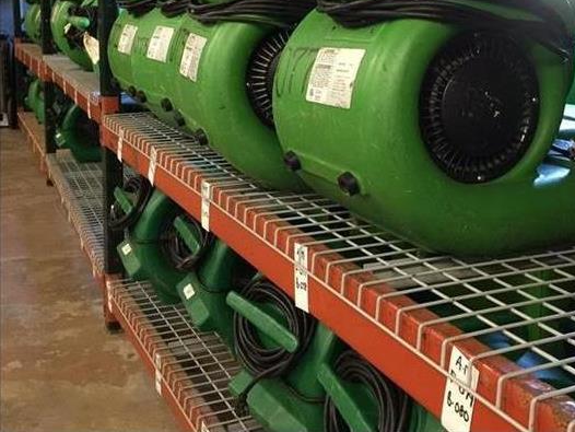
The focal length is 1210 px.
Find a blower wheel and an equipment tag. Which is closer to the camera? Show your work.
Blower wheel: at (479, 106), depth ≈ 172.5 cm
Equipment tag: at (459, 394), depth ≈ 144.7 cm
Depths: 144.7 < 172.5
Closer to the camera: equipment tag
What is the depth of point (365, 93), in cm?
169.4
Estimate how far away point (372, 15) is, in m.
1.75
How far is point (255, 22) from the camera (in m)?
2.20
